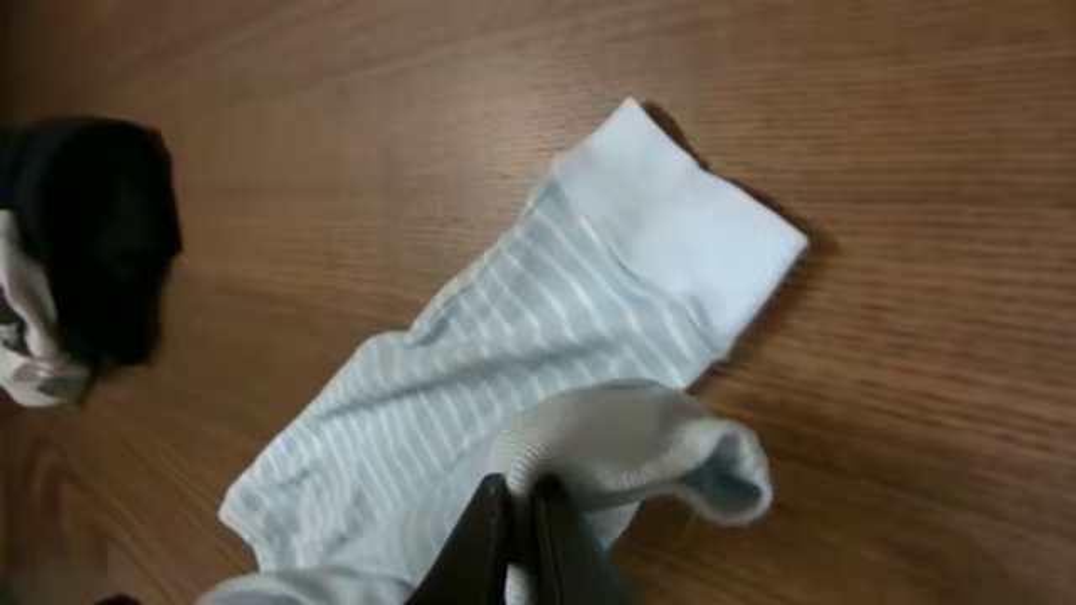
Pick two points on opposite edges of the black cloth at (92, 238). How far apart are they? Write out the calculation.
Real span ≈ 16.4 cm
Edge pixels: (77, 118), (109, 363)
Apparent span = √((109 − 77)² + (363 − 118)²) = 247 px
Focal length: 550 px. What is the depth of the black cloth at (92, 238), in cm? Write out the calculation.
Distance from the camera = focal length × real span / apparent span = 550 × 16.4 / 247 = 36.5 cm
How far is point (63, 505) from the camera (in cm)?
51.0
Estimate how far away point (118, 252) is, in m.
0.34
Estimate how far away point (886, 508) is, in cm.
13.2
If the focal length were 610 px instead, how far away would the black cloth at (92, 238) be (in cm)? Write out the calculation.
Distance from the camera = focal length × real span / apparent span = 610 × 16.4 / 247 = 40.5 cm
